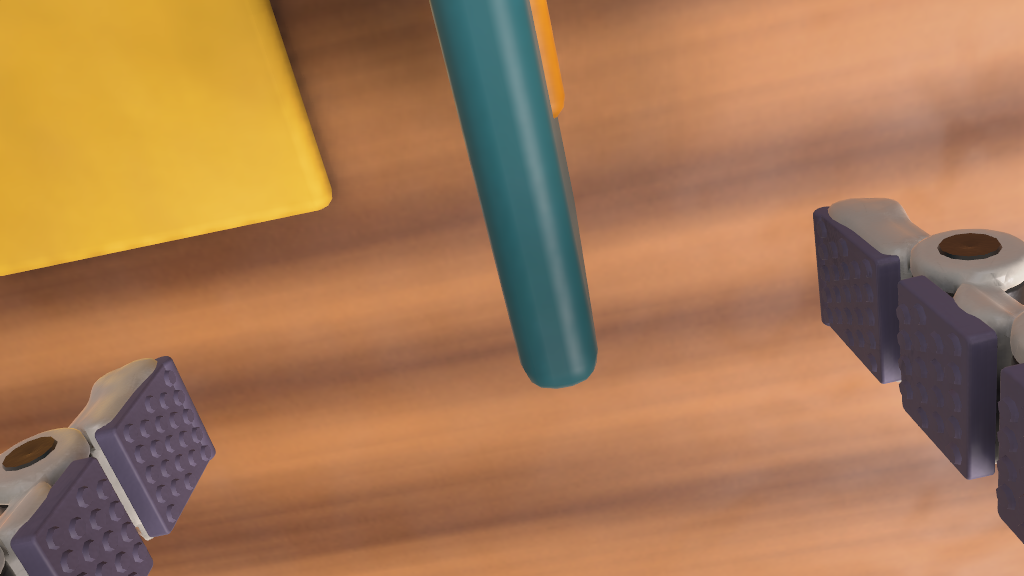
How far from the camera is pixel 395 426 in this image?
0.730 ft

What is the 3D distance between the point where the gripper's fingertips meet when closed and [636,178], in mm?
62

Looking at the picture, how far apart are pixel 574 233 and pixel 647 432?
13.5 cm

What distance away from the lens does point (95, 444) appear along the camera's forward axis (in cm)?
12.9

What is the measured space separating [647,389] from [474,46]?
0.482ft

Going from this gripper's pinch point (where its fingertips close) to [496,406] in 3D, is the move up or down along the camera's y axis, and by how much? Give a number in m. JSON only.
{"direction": "down", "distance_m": 0.023}

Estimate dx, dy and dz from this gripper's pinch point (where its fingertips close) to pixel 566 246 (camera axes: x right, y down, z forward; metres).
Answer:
(0.009, -0.014, -0.055)

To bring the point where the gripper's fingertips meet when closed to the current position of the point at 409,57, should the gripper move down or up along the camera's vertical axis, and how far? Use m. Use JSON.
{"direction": "up", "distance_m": 0.060}

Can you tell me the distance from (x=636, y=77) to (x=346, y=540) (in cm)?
15.5

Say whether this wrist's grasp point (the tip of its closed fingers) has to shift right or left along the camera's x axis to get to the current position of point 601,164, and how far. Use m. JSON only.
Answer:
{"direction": "right", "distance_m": 0.023}

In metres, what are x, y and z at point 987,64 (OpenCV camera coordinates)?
(0.103, -0.049, 0.178)

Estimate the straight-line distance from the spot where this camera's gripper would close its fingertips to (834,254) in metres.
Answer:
0.059

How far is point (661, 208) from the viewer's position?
0.194 metres

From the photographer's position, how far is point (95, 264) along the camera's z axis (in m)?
0.204

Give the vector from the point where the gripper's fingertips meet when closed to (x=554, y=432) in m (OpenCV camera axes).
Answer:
(0.014, 0.031, 0.073)

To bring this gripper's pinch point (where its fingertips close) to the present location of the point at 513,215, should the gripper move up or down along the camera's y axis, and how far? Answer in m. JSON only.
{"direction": "up", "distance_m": 0.017}

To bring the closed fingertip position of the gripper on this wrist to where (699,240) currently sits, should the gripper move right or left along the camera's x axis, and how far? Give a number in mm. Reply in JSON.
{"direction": "right", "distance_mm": 48}

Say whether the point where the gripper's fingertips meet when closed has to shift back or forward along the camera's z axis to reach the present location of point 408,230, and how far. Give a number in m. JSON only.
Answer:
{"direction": "forward", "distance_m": 0.048}

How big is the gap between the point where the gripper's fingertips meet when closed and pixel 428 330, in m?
0.063

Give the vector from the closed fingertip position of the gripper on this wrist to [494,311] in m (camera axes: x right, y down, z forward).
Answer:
(-0.002, -0.003, 0.057)
